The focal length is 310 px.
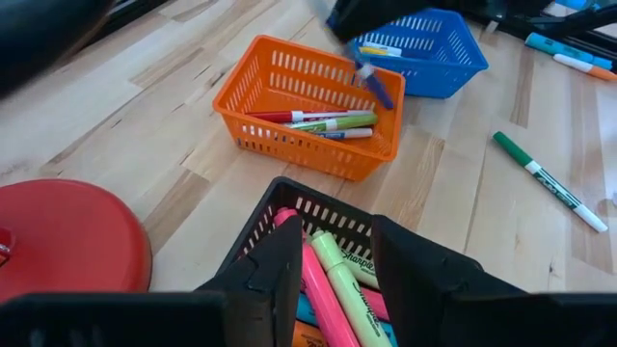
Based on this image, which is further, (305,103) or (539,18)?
(539,18)

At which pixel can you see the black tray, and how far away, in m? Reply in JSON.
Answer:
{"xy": [318, 214], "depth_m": 0.228}

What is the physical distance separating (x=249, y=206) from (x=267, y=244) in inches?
7.49

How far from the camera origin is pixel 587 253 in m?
0.288

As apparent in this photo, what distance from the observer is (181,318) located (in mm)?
36

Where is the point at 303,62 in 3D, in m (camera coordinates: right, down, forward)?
(-0.007, -0.117, 0.318)

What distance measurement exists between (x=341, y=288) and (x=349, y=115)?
0.178 meters

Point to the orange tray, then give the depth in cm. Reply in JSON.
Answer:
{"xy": [318, 122], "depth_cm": 30.2}

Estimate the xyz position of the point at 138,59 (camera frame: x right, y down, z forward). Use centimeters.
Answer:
(-19.3, -13.2, 34.8)

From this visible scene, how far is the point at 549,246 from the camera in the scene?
28.6 centimetres

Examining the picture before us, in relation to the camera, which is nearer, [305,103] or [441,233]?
[441,233]

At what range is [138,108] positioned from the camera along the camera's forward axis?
12.16 inches

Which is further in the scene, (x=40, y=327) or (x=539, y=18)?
(x=539, y=18)

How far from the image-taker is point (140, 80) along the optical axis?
0.330m

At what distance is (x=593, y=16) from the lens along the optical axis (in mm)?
440

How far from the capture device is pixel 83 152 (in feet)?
0.895

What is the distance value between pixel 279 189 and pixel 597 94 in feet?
1.617

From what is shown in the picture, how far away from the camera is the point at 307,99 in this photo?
0.345 m

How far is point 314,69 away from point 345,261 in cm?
19.7
